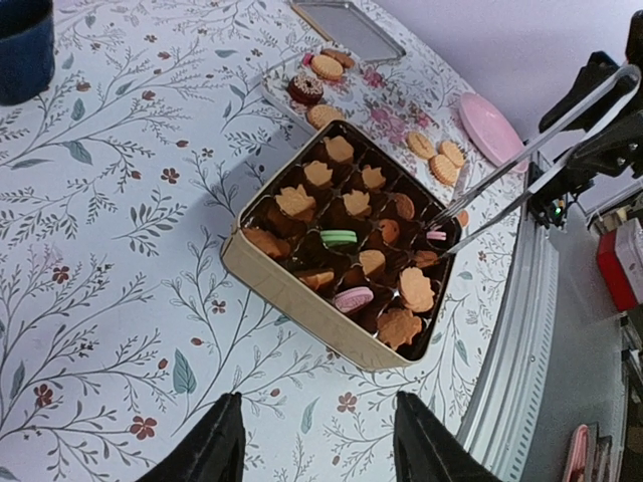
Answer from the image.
**To tow the round golden cookie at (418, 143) further from the centre of the photo, which side of it should the rope be tied to, left or right?**
Right

**Would the right arm have the shorter reach to the round golden cookie, if arms stood at the photo's left and right edges?**
Yes

**Would turning the camera right swing it toward or away from the floral cloth at (133, 165)?**
Away from

**If an object sitting exactly at the photo's centre swapped places with the floral cloth at (133, 165), which way would that object move, left or right?**
Left

